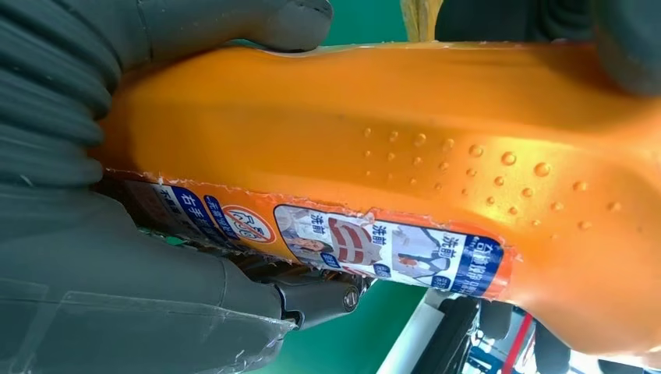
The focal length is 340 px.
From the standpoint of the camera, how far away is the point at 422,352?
0.668m

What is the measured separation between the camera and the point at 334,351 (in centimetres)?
50.0

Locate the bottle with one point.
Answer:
(406, 156)

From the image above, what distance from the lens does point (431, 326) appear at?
0.699 metres
